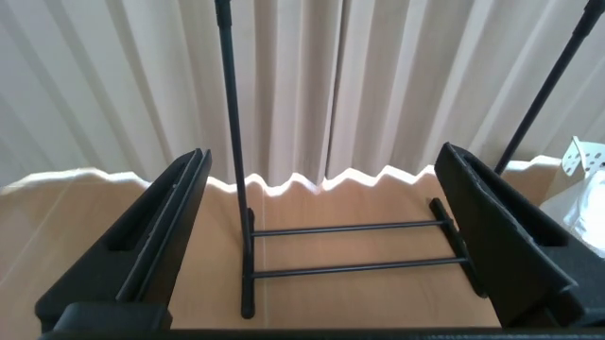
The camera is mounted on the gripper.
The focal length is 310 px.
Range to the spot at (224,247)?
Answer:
110.2 centimeters
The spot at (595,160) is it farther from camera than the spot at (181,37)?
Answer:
yes
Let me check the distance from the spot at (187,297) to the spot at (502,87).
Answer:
132.6 centimeters
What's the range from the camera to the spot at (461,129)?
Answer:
128.2 centimeters
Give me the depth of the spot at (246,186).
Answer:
132.9 centimeters
